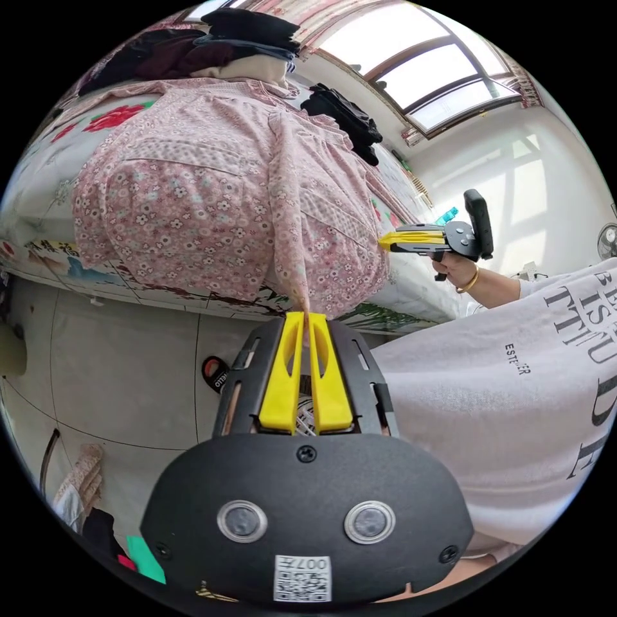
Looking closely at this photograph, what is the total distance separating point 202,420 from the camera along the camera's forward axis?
785mm

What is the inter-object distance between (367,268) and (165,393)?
1087 millimetres

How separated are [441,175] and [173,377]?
9.717ft

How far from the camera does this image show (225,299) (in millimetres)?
495

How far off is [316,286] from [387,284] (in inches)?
8.55

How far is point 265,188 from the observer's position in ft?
0.714

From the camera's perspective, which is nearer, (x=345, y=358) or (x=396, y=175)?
(x=345, y=358)

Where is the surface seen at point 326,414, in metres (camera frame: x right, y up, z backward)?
(0.006, -0.039, -0.063)

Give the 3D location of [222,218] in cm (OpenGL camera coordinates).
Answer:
(-11.5, 12.2, -19.5)

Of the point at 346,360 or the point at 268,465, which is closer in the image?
the point at 268,465

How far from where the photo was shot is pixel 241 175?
19.7cm

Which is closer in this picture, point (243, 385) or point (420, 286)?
point (243, 385)

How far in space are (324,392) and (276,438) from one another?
0.029 meters

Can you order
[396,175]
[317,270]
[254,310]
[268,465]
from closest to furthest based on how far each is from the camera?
[268,465], [317,270], [254,310], [396,175]

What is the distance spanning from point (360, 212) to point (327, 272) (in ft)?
0.581

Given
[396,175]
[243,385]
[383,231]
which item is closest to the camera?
[243,385]

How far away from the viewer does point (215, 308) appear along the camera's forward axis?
1.947 ft

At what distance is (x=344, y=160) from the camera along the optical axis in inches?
15.35

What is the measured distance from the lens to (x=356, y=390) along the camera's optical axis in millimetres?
72

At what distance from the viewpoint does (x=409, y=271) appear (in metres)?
0.470

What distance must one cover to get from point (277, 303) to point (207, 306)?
0.848 feet

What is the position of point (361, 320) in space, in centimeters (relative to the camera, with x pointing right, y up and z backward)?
(22.5, -2.9, -80.7)

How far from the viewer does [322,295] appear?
1.029 feet
